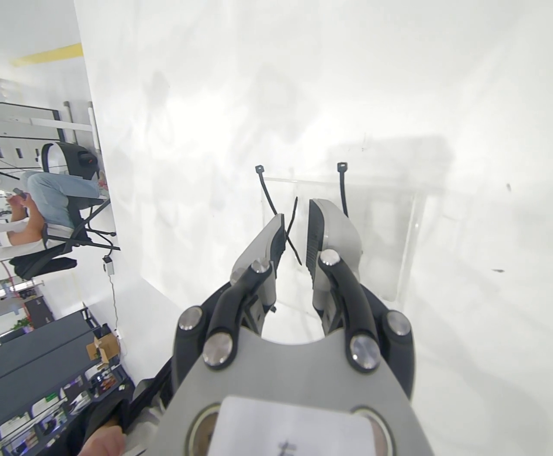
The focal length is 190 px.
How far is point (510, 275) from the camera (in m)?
0.105
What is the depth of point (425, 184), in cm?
11.6
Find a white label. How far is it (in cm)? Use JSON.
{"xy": [299, 425], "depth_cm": 4.5}
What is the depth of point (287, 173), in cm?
16.3
